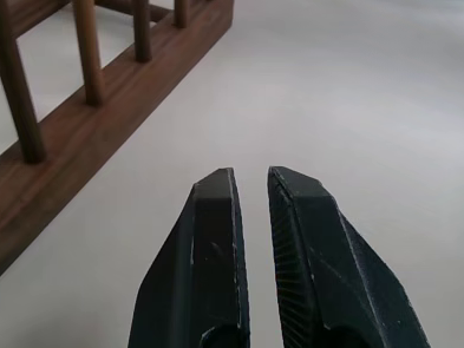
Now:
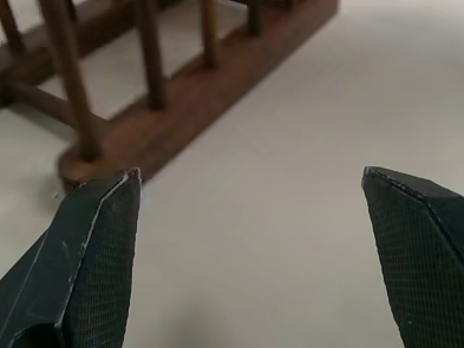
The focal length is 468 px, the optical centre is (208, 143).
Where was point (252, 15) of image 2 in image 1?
[139, 39]
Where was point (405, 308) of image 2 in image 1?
on the gripper
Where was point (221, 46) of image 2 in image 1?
[105, 78]
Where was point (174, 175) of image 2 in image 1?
[57, 235]
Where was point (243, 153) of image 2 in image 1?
[136, 201]
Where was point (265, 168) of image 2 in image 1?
[160, 218]
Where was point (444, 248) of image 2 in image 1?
on the gripper
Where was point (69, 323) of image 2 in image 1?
on the gripper
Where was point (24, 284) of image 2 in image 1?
on the gripper
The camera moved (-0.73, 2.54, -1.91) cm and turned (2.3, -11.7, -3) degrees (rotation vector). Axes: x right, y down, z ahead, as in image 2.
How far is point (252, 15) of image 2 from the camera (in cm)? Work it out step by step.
In image 1: (139, 39)
Lens distortion: small
With the camera's turn undone = (139, 39) rotated by (-2.3, 11.7, 3) degrees = (240, 58)
Shift in y = 58 − 15 = 43 px
Pixels from centre = 58 − 143 = -85 px
Depth = (focal length × move down − pixels from centre × move ahead) ÷ shift = (468 × 2.54 − (-85) × (-1.91)) ÷ 43 = (1188.72 − 162.35) ÷ 43 = 1026.37 ÷ 43 = 23.9 cm
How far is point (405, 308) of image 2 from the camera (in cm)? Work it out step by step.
In image 1: it moves with the camera, so can't triangulate
Estimated depth ≈ 8.4 cm
